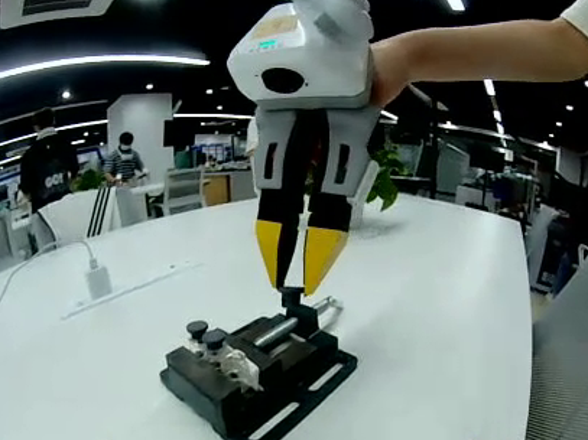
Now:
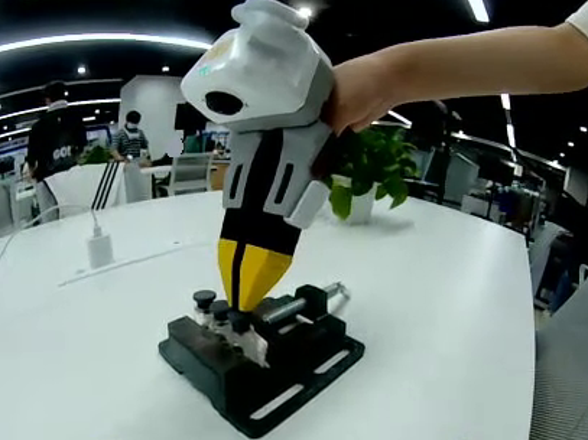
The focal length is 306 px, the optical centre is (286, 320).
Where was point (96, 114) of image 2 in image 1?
[85, 137]
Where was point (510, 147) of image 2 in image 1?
[499, 133]
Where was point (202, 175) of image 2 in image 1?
[195, 190]
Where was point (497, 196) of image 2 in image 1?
[491, 184]
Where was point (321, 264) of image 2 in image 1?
hidden
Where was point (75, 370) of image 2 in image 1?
[83, 402]
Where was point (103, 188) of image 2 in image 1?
[97, 214]
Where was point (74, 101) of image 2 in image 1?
[62, 126]
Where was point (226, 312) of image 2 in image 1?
[219, 341]
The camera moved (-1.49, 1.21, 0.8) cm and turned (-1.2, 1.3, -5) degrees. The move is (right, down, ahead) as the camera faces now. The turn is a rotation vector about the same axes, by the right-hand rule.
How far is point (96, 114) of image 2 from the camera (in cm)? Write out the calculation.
Same point in image 1: (85, 137)
Lens distortion: too large to triangulate
Depth by eye ≈ 402.1 cm
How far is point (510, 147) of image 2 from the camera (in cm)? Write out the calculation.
Same point in image 1: (499, 133)
Lens distortion: too large to triangulate
Depth by eye ≈ 375.2 cm
